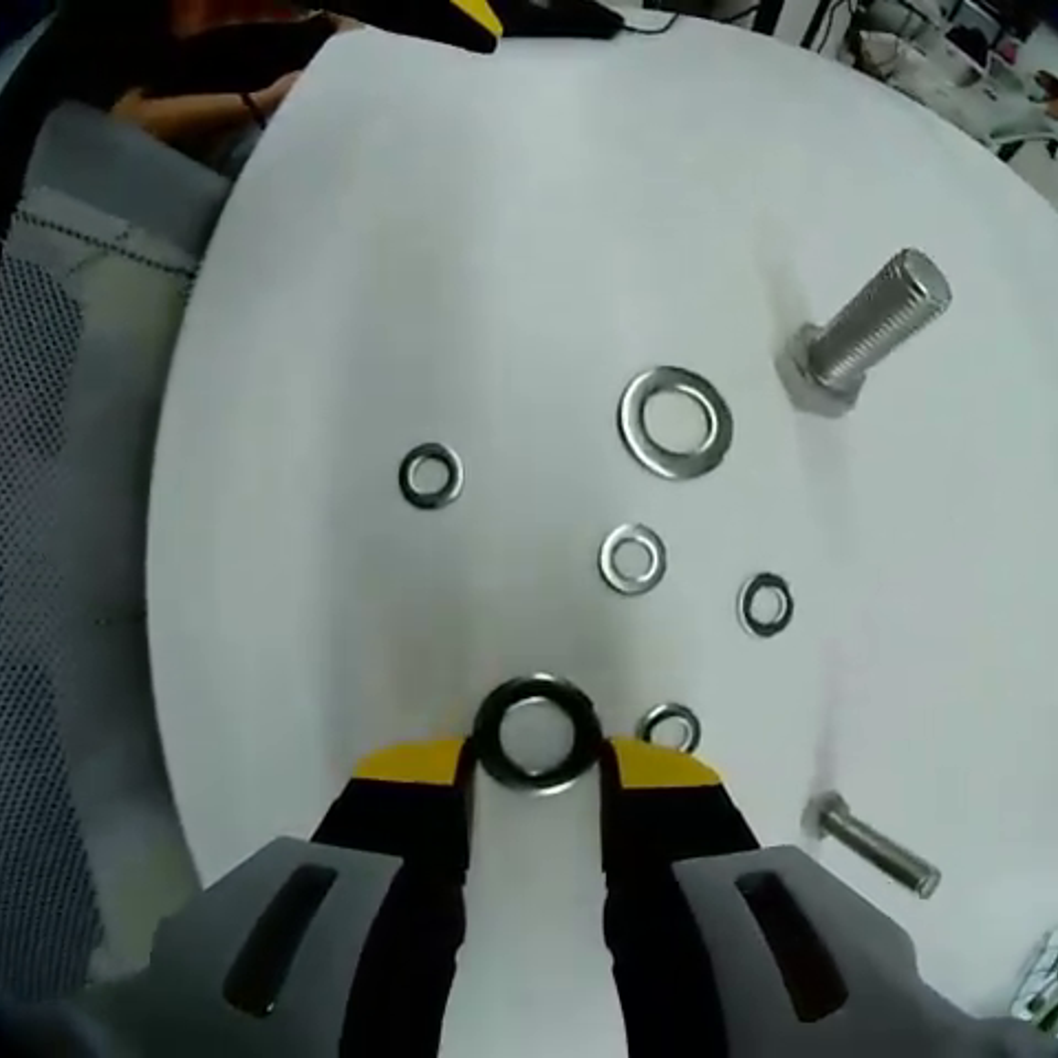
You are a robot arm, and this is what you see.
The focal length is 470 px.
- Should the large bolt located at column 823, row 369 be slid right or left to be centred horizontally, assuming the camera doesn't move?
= left
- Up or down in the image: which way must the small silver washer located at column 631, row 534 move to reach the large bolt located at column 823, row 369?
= up
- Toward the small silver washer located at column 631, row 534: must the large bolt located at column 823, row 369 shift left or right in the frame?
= left
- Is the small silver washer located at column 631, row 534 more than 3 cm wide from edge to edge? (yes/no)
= no
